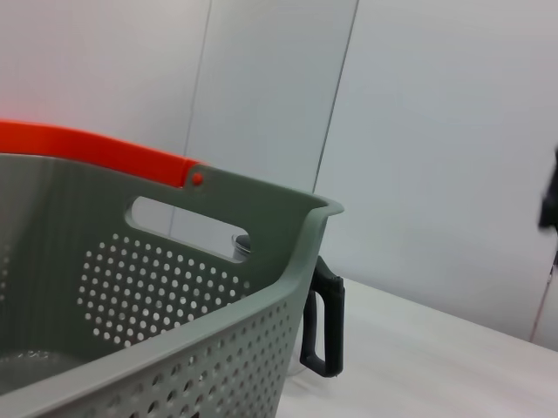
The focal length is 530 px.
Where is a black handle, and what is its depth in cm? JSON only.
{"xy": [326, 283], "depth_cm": 48.0}
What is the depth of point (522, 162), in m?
0.804
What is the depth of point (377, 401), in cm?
51.0
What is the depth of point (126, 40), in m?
0.484
